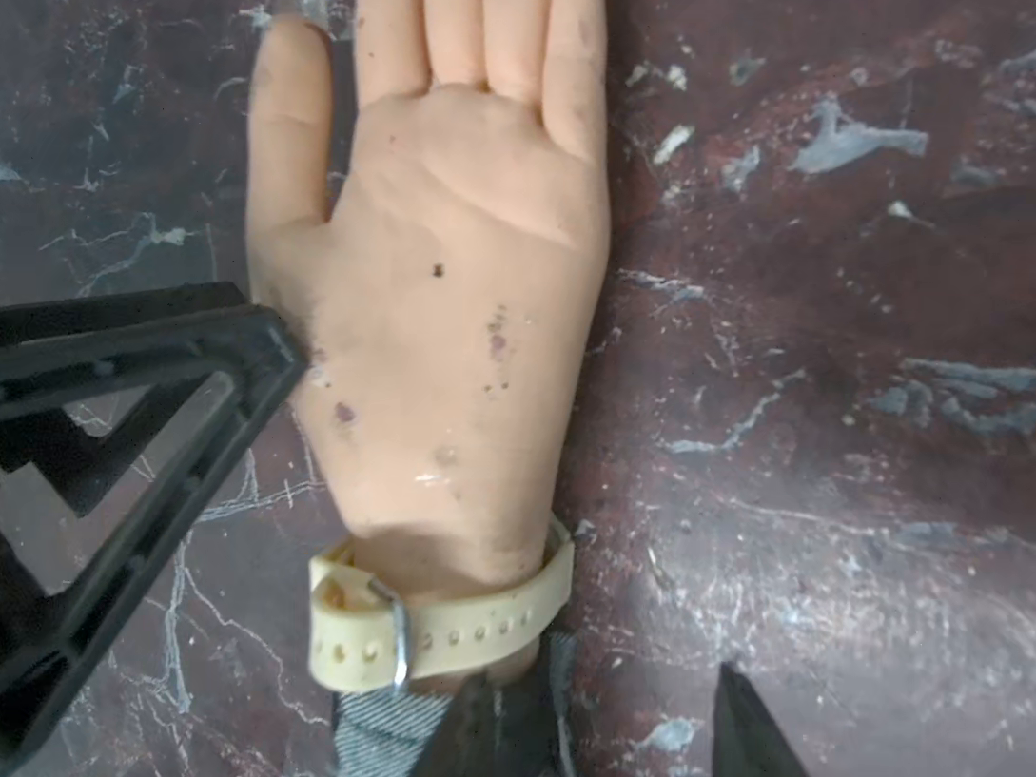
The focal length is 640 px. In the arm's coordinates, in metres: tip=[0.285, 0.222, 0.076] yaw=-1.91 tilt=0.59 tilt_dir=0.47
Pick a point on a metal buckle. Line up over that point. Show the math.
Metal buckle: at (401, 616)
Where the gripper would land: (726, 547)
Gap right in the image ≈ -0.050 m
Gap up in the image ≈ -0.003 m
Image right, in the arm's axes = (cos(yaw), sin(yaw)) = (cos(-1.91), sin(-1.91)) = (-0.333, -0.943)
Image up, in the arm's axes = (-sin(yaw), cos(yaw)) = (0.943, -0.333)
Move = gap right × image right + gap up × image up = -0.050 × (-0.333, -0.943) + (-0.003) × (0.943, -0.333) = (0.014, 0.048) m
Target = tip + move = (0.285, 0.222) + (0.014, 0.048) = (0.299, 0.270) m
Distance to move = √(0.014² + 0.048²) = 0.050 m
Lined up before the move (within 0.02 m)? 0.050 ≥ 0.02, so no
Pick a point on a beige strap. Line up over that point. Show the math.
Beige strap: at (465, 631)
Where the gripper would land: (726, 547)
Gap right in the image ≈ -0.043 m
Gap up in the image ≈ -0.010 m
Image right, in the arm's axes = (cos(yaw), sin(yaw)) = (cos(-1.91), sin(-1.91)) = (-0.333, -0.943)
Image up, in the arm's axes = (-sin(yaw), cos(yaw)) = (0.943, -0.333)
Move = gap right × image right + gap up × image up = -0.043 × (-0.333, -0.943) + (-0.010) × (0.943, -0.333) = (0.005, 0.044) m
Target = tip + move = (0.285, 0.222) + (0.005, 0.044) = (0.290, 0.266) m
Distance to move = √(0.005² + 0.044²) = 0.044 m
Lined up before the move (within 0.02 m)? 0.044 ≥ 0.02, so no
